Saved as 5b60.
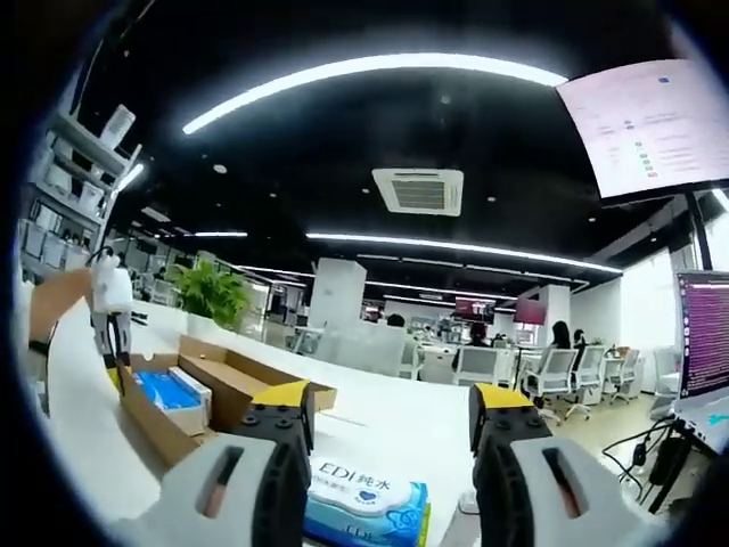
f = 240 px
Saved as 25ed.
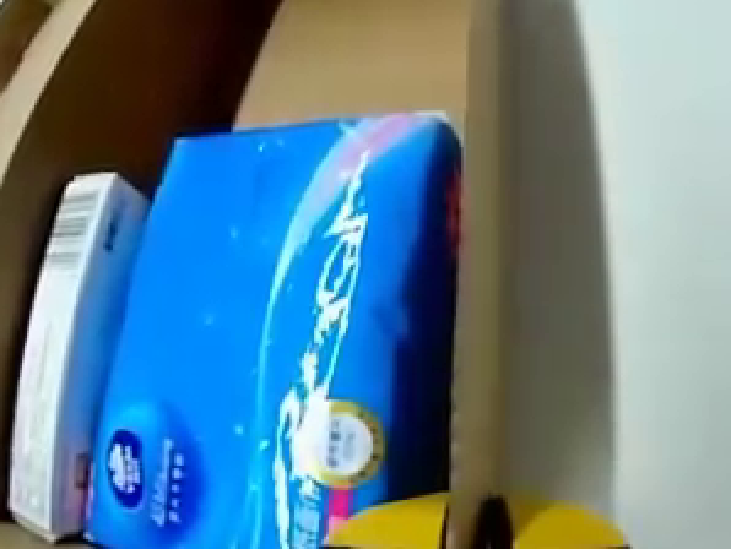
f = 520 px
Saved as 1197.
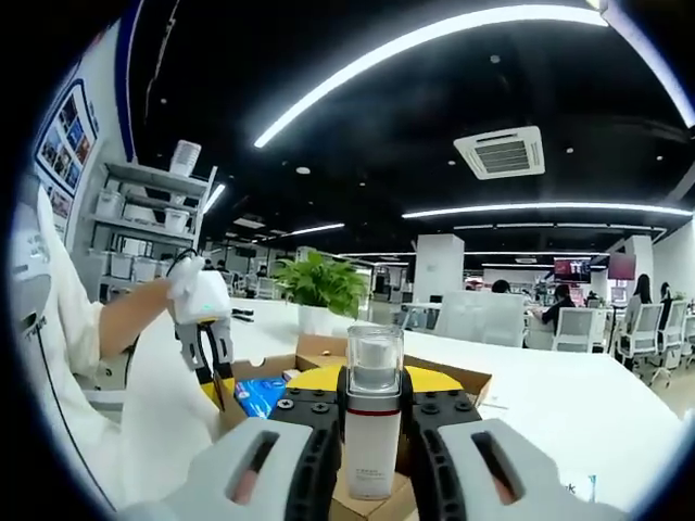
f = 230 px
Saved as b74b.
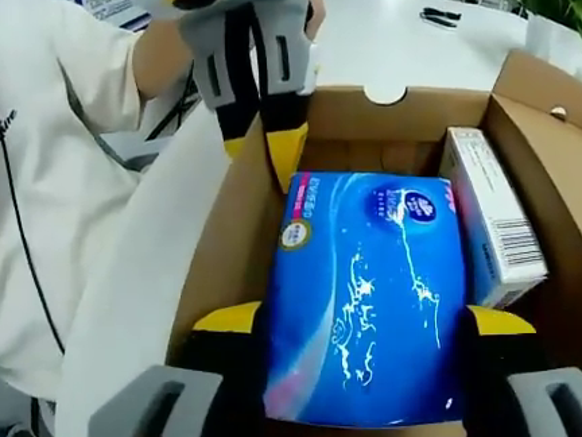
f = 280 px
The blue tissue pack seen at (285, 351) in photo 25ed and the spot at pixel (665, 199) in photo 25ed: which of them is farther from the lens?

The spot at pixel (665, 199) in photo 25ed.

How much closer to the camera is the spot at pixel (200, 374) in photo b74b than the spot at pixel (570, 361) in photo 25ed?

0.3 feet.

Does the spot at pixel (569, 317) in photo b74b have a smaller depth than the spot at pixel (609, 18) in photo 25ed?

Yes.

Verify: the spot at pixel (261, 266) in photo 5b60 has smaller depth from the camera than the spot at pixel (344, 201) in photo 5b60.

No.

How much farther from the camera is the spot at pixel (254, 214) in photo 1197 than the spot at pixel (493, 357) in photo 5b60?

8.4 feet.

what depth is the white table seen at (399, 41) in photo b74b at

1.6 feet.

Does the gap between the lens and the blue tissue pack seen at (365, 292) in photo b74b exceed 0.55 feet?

No.

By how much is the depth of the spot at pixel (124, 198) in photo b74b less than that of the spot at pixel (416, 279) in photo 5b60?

13.9 feet.

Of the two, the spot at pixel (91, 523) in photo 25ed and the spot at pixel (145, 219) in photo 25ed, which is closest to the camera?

The spot at pixel (91, 523) in photo 25ed.

